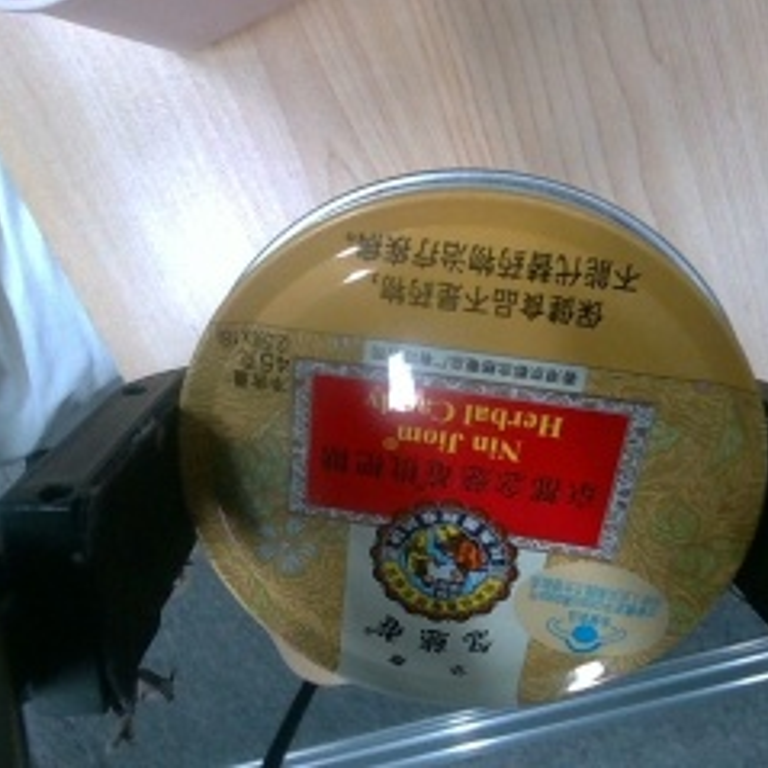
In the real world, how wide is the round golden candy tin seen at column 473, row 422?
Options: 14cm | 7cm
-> 7cm
